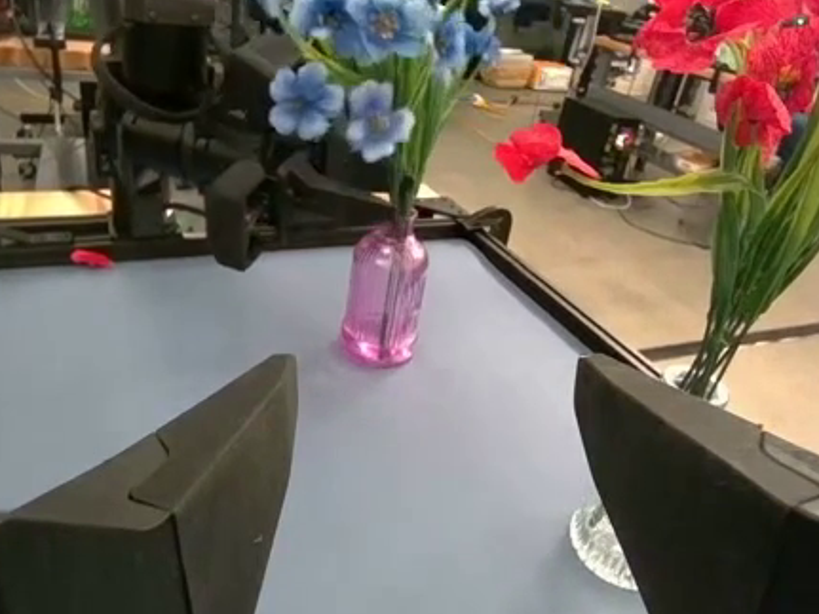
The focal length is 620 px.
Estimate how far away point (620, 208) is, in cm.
379.2
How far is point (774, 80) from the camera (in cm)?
20.1
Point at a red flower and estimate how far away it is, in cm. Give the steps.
Location: (749, 97)
Edge pixels: (729, 81), (776, 144)
Size in the image = sqrt((776 - 729)^2 + (144 - 81)^2) = 79 px
True size ≈ 2.6 cm
Depth = focal length * true size / size in the image = 620 * 2.6 / 79 = 20.4 cm
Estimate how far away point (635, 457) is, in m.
0.087
